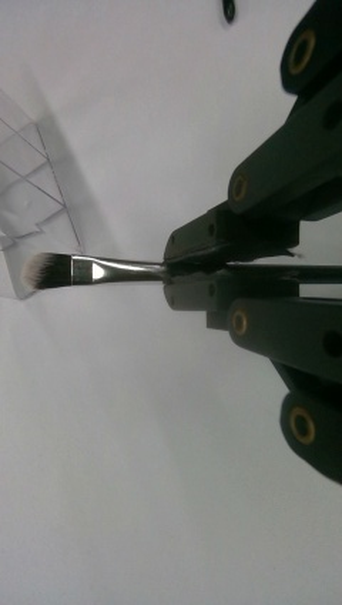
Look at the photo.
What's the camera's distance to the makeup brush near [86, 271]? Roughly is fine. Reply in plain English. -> The makeup brush near [86, 271] has a depth from the camera of 0.08m.
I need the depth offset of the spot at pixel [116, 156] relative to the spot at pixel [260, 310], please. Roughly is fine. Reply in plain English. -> Compared with the spot at pixel [260, 310], the spot at pixel [116, 156] is farther from the lens by 0.14m.
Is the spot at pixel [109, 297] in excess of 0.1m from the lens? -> yes
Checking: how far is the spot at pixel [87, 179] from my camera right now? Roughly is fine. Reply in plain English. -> Seen from the camera, the spot at pixel [87, 179] lies at a depth of 0.21m.
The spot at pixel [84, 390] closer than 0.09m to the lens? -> no
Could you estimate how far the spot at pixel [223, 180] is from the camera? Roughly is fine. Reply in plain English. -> The depth of the spot at pixel [223, 180] is 0.17m.
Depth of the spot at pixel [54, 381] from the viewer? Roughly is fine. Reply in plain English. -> Relative to the camera, the spot at pixel [54, 381] sits at a depth of 0.19m.
